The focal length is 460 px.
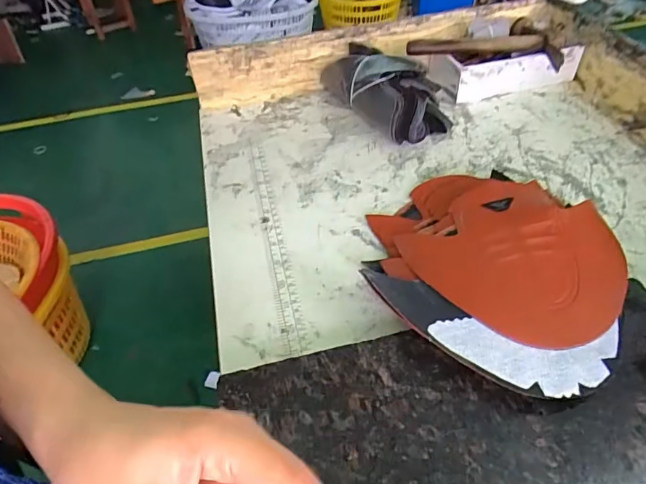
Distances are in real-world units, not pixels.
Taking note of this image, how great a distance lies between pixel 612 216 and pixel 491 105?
0.778ft

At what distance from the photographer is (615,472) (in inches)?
11.30

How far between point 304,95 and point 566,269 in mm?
442

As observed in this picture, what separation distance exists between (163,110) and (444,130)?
1.834m

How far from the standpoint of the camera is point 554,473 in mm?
289

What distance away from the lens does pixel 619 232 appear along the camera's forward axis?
0.453 m

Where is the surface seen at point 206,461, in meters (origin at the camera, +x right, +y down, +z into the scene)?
(-0.049, 0.093, 0.196)

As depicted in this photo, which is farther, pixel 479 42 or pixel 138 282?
pixel 138 282

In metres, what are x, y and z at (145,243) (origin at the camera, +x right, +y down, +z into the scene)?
(-0.603, 0.006, 1.581)

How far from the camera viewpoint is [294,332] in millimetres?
402

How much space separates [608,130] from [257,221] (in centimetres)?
44.9

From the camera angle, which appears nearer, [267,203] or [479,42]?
[267,203]

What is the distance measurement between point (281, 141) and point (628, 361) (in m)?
0.446

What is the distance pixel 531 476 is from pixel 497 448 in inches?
0.97

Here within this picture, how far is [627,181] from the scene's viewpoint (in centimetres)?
50.3

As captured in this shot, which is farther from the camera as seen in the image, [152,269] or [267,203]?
[152,269]

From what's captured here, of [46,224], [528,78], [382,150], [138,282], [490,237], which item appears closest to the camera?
[490,237]

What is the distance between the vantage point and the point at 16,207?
1.173 m

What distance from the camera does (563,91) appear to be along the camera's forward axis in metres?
0.638

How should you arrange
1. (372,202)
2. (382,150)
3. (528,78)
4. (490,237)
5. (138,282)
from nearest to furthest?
1. (490,237)
2. (372,202)
3. (382,150)
4. (528,78)
5. (138,282)

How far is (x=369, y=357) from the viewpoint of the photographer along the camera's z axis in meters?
0.356

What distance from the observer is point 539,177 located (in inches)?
20.43

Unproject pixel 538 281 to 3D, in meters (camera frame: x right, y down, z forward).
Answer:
(0.172, 0.032, 0.365)
